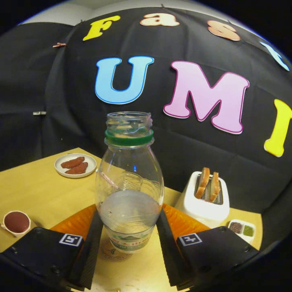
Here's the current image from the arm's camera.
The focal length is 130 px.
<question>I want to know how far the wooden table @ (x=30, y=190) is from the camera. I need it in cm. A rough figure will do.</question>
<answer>That's 32 centimetres.</answer>
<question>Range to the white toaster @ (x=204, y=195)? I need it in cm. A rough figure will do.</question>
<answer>I'd say 29 centimetres.</answer>
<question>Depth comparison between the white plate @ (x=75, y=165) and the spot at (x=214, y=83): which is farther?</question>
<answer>That would be the white plate @ (x=75, y=165).</answer>
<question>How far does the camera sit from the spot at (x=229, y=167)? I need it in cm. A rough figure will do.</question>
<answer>It's roughly 49 centimetres from the lens.</answer>
